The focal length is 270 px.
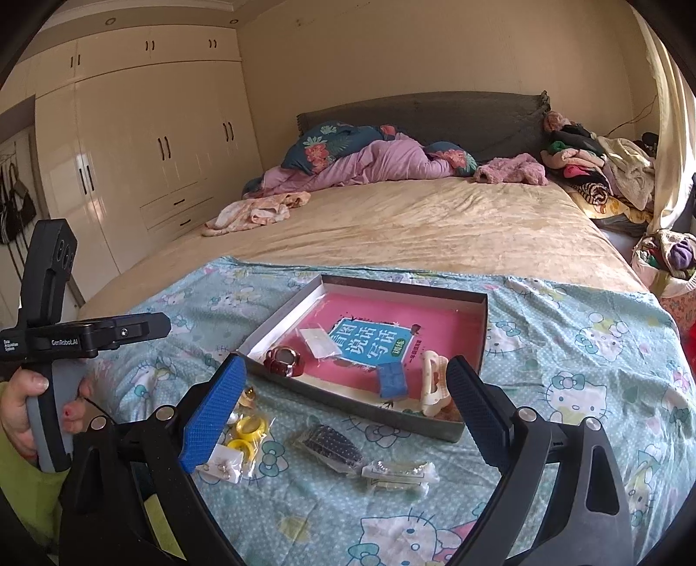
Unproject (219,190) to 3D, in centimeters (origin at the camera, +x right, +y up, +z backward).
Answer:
(-127.9, 96.2, -237.8)

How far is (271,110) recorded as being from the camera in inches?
93.10

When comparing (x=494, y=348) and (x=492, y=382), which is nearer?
(x=492, y=382)

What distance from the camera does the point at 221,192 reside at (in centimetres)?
240.0

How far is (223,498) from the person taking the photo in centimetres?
19.4

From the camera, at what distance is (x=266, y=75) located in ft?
7.01

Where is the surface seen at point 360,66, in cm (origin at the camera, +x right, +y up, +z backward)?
(13.3, 194.6, -178.5)

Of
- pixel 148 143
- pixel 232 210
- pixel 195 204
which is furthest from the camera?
pixel 195 204

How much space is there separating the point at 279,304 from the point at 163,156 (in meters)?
2.23

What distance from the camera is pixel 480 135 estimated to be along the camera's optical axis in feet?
5.00

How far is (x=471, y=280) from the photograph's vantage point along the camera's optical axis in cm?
46.5

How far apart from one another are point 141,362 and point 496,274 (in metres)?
0.72

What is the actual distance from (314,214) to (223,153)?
199.7 cm

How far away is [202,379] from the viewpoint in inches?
13.40

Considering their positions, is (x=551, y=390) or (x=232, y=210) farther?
(x=232, y=210)

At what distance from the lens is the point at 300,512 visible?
0.592 ft

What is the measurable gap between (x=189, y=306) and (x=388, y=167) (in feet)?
4.21
